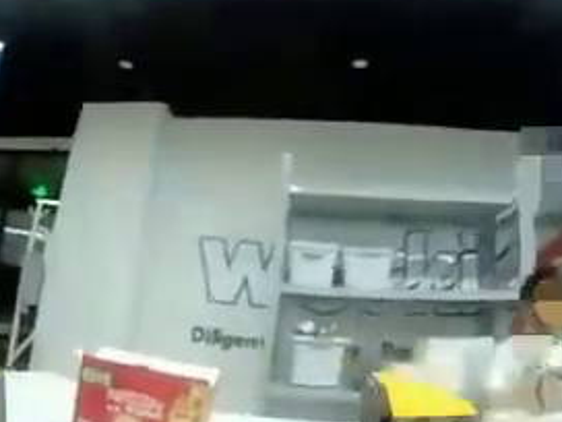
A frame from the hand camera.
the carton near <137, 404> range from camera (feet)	2
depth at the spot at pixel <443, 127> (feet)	10
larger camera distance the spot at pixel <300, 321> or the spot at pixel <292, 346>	spot at pixel <300, 321>
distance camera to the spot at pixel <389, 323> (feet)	9
